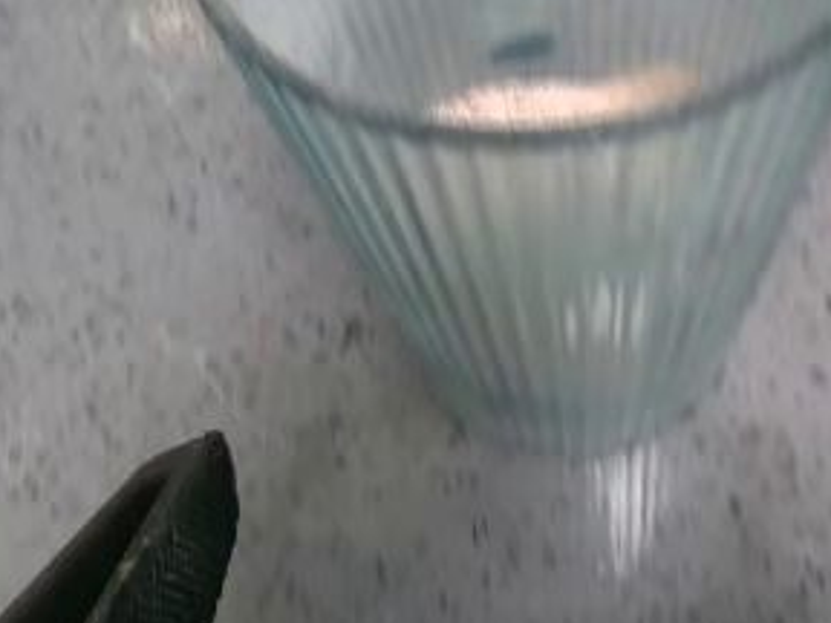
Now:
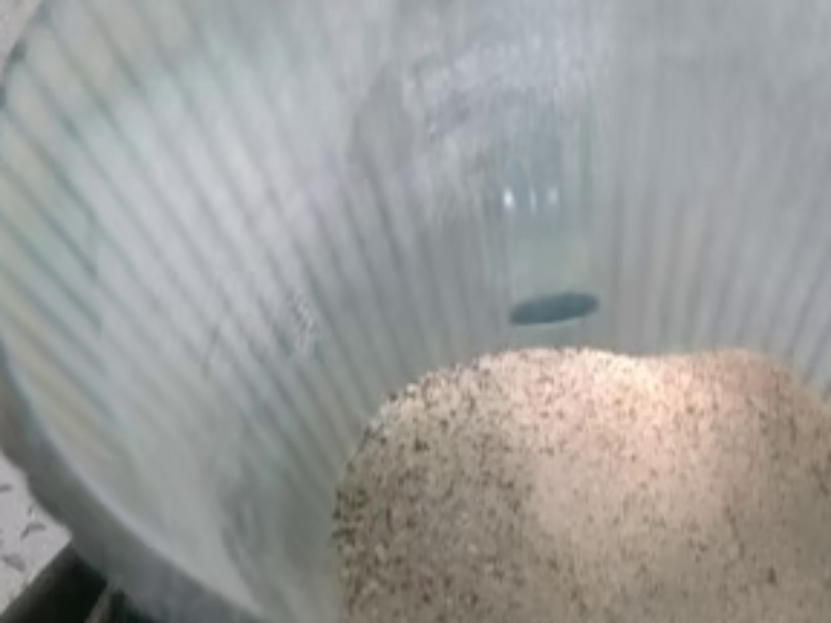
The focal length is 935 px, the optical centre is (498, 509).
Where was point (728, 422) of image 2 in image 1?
hidden
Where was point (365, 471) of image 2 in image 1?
hidden
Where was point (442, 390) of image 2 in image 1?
hidden
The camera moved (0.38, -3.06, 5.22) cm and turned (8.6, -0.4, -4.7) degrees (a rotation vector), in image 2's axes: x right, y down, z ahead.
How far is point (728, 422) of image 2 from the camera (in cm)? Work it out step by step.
Match in image 1: hidden, so can't triangulate
Depth ≈ 16.4 cm
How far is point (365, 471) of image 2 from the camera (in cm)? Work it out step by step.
Match in image 1: hidden, so can't triangulate
Depth ≈ 16.7 cm
